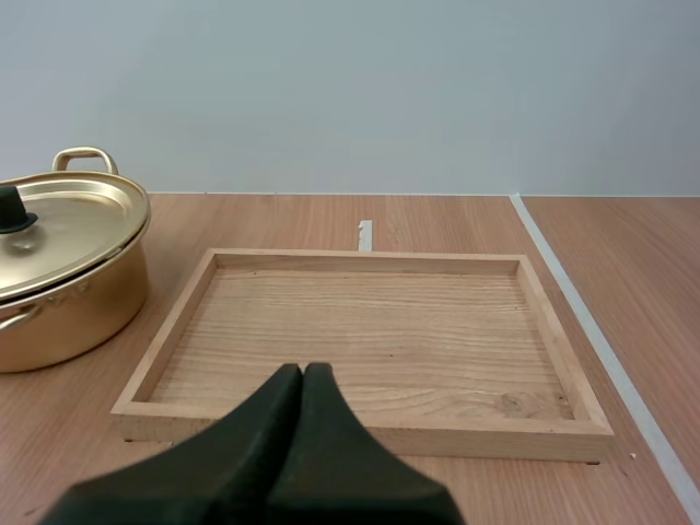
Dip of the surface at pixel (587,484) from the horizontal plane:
0 degrees
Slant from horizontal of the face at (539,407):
0 degrees
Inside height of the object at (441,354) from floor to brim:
15mm
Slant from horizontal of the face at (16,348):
78 degrees
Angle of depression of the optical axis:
36 degrees
